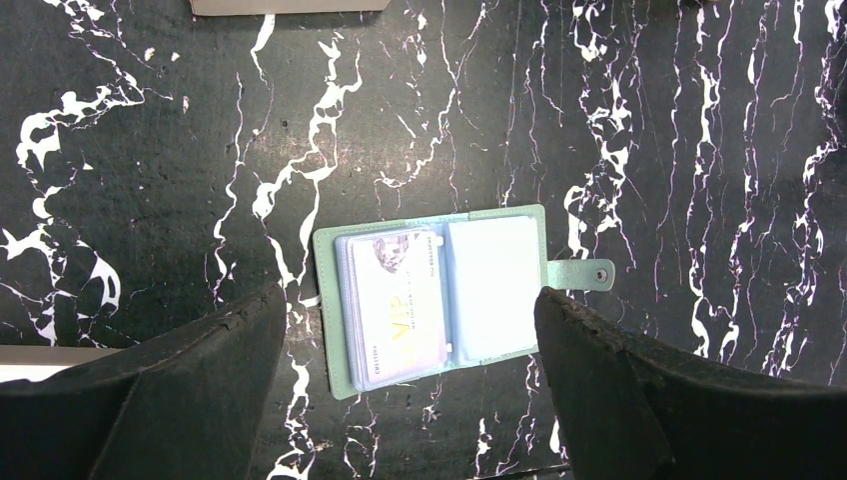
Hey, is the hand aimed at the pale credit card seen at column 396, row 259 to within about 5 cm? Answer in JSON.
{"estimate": false}
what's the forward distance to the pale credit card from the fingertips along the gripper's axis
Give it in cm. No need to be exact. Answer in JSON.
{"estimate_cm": 8}
